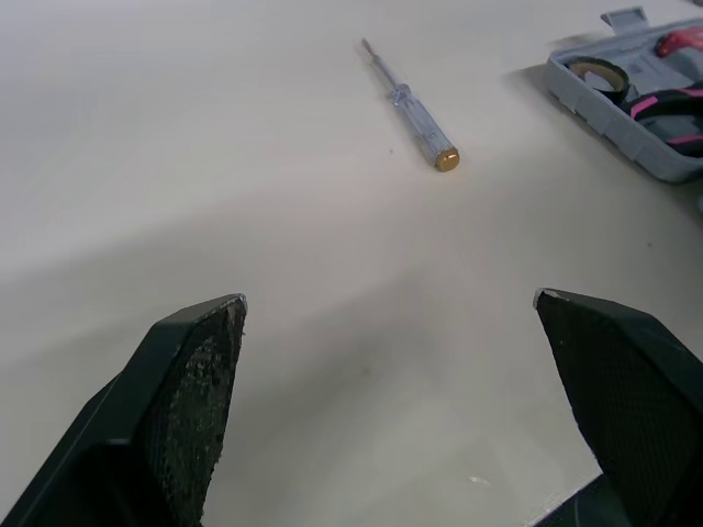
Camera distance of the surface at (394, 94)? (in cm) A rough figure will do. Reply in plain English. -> Around 27 centimetres.
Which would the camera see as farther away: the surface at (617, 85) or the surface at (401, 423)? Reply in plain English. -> It's the surface at (617, 85).
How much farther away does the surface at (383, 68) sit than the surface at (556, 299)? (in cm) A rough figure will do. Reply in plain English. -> 19 centimetres farther.
